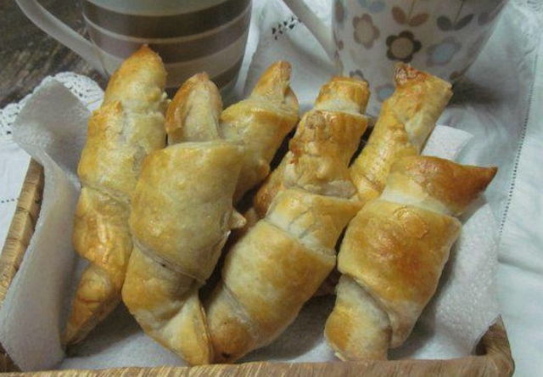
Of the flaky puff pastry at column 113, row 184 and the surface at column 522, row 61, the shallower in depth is the flaky puff pastry at column 113, row 184.
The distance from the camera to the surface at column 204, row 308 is 37.8 cm.
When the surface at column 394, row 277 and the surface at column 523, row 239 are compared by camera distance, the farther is the surface at column 523, row 239.
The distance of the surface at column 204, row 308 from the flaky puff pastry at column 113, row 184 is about 6.7 cm.
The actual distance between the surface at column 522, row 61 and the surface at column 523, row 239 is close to 13.7 cm.
